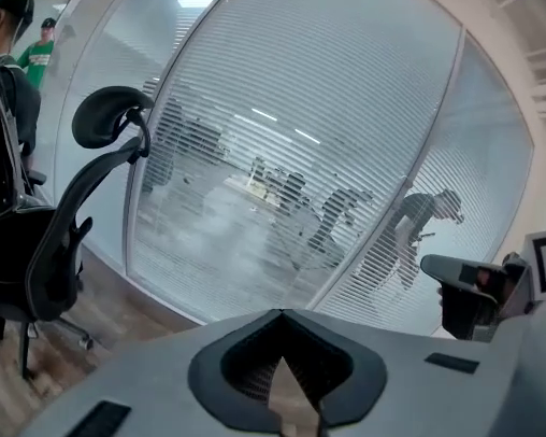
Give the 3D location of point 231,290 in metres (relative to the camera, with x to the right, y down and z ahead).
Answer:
(-0.201, 0.342, 0.725)

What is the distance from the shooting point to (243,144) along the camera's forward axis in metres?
0.556

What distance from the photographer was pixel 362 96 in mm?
471

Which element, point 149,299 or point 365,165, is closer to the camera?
point 365,165

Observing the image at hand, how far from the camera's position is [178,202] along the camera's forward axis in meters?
0.638

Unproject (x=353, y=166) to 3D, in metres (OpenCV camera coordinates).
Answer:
(0.286, -0.191, 0.538)

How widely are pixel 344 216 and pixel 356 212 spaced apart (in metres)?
0.050

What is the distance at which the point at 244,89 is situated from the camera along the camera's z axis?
0.501m

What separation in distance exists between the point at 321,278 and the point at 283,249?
22.3 cm

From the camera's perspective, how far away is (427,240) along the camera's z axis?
0.580 metres

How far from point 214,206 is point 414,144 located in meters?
0.824

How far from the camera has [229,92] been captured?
1.659ft

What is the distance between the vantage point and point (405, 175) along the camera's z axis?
20.22 inches

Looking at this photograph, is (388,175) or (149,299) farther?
(149,299)

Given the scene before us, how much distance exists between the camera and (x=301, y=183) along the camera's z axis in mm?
576

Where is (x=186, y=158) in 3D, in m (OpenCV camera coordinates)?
(-0.340, -0.239, 0.586)

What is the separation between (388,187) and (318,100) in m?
0.408

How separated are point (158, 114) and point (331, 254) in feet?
3.039

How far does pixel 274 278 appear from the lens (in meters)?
0.687

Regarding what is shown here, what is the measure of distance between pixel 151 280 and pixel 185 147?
29.81 inches
